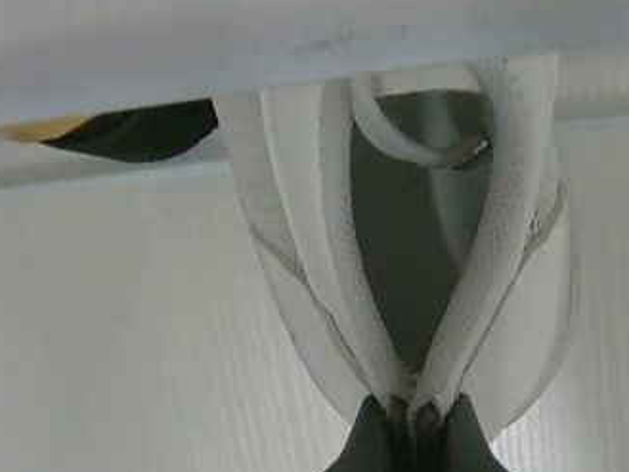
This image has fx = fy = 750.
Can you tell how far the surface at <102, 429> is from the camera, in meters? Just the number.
0.283
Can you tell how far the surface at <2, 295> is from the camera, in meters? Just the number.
0.290
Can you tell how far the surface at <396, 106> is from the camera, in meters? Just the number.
0.148
